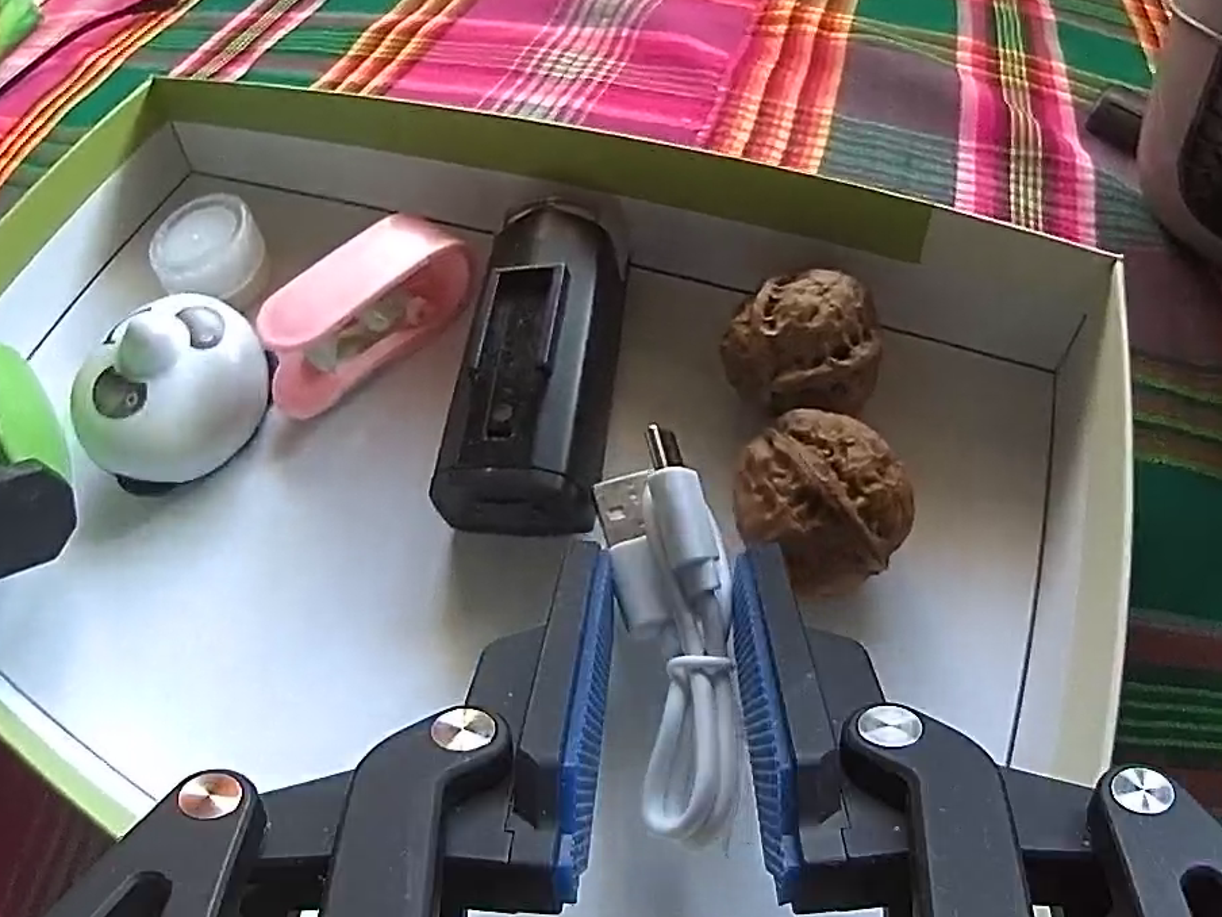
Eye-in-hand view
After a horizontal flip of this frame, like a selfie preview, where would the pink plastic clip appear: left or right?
right

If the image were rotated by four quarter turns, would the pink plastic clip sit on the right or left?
left

